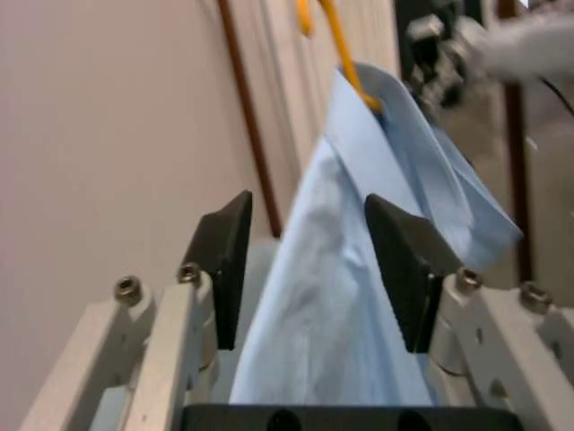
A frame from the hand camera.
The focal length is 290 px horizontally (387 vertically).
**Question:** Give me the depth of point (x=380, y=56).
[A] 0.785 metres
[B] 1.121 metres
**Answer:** B

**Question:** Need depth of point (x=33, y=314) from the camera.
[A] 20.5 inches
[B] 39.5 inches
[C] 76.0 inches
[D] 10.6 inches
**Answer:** A

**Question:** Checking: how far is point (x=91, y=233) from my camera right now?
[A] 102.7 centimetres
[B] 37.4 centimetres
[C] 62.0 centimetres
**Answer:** C

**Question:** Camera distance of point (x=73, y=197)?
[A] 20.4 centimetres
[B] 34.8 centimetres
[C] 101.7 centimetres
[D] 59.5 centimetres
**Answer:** D

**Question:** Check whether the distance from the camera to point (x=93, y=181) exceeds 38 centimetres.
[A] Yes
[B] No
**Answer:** A

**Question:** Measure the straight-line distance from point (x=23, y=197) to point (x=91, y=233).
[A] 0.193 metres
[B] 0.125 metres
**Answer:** B

